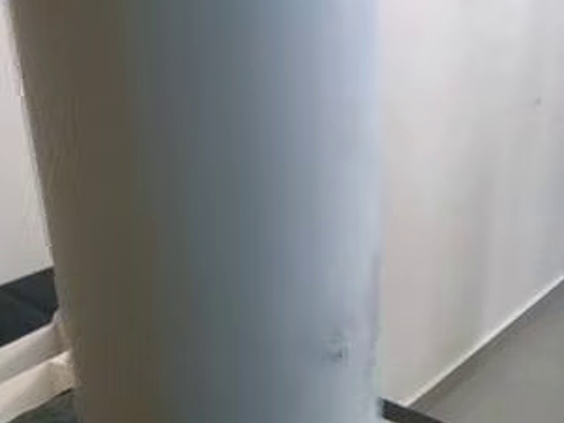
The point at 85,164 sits 6.2 cm from the camera.
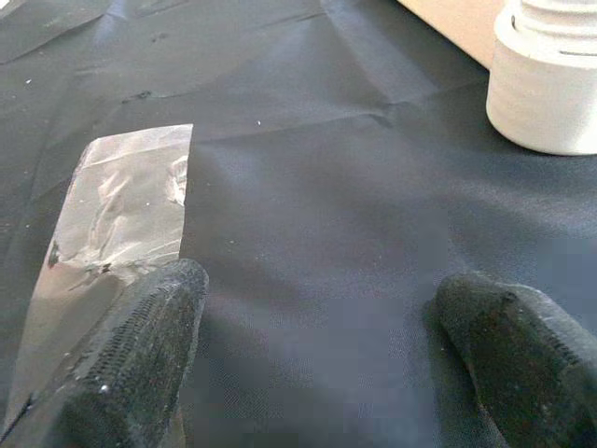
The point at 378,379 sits 9.7 cm from the camera.
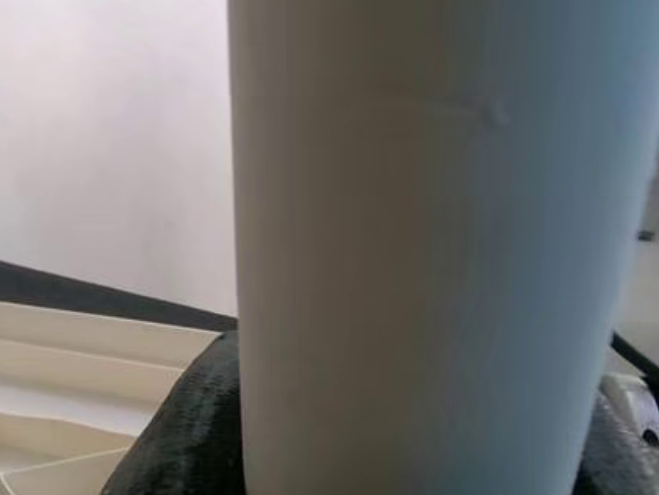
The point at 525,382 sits 5.8 cm from the camera.
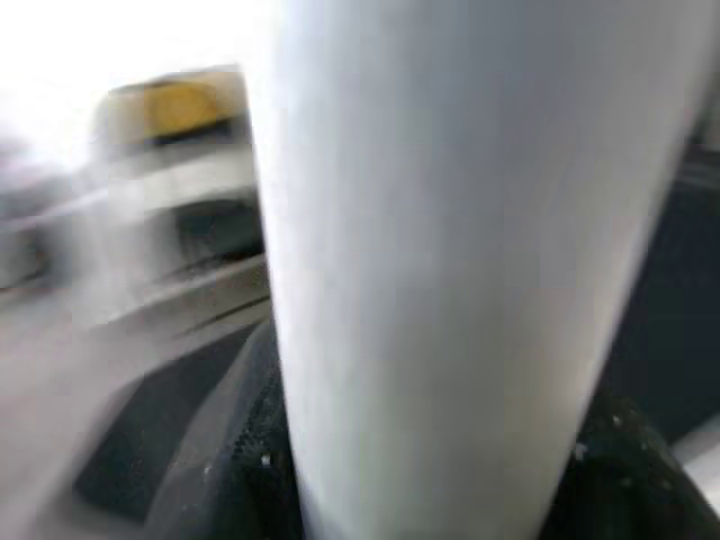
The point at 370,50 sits 4.0 cm from the camera.
